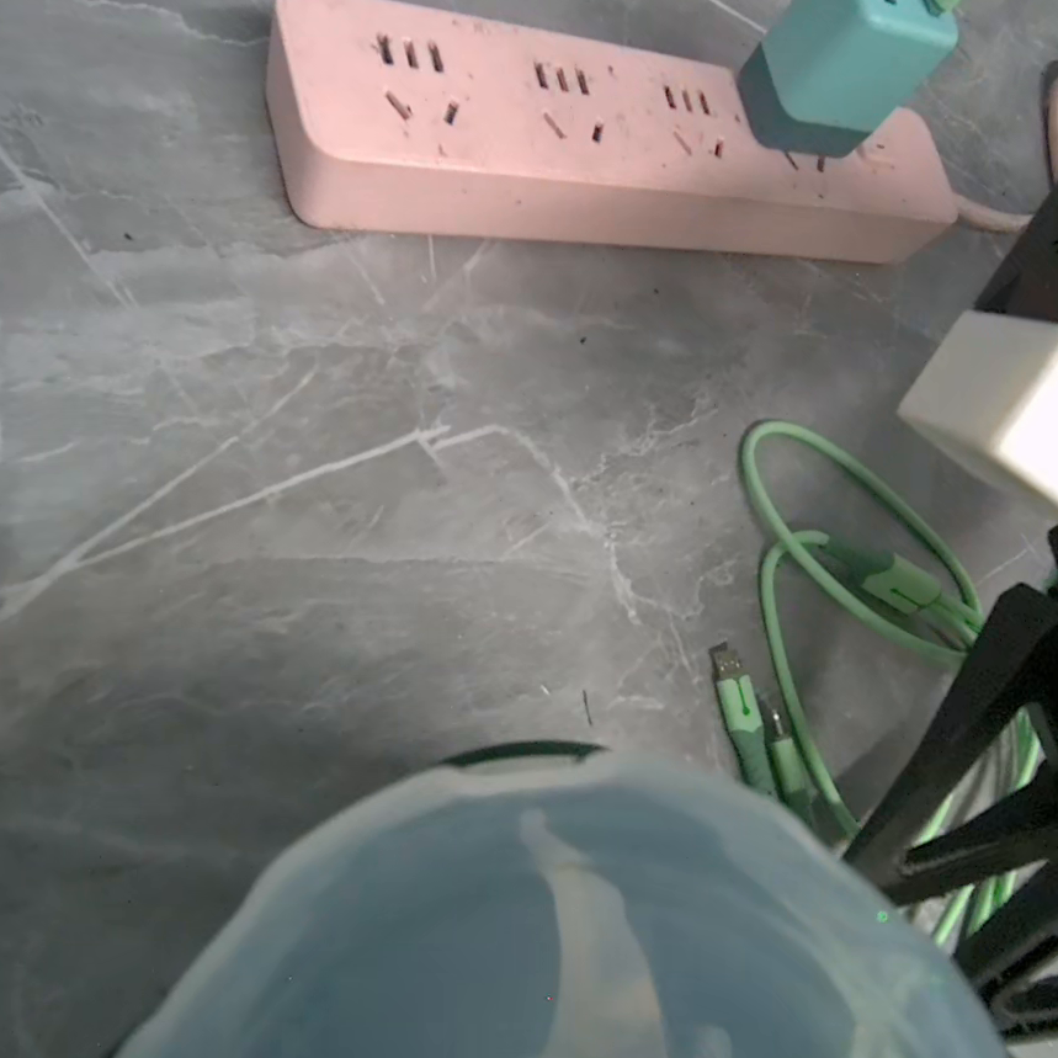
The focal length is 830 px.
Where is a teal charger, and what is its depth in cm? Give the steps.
Position in the image: (856, 42)
Opposite edges: (789, 6), (894, 108)
Apparent size = √((894 - 789)² + (108 - 6)²) = 146 px
Real size ≈ 4.1 cm
Depth = focal length · real size / apparent size = 830 · 4.1 / 146 = 23.3 cm
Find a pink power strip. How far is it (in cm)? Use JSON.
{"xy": [455, 125], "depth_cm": 20.0}
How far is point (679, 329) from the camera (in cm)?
25.5
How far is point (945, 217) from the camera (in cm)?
29.4
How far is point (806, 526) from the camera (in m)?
0.258
